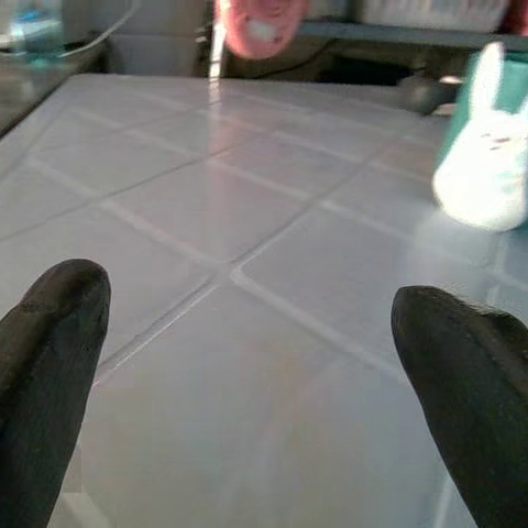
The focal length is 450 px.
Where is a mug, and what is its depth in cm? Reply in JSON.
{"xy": [514, 136], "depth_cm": 25.4}
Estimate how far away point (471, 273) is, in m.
0.238
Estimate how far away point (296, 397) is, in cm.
15.4
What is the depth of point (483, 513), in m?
0.069
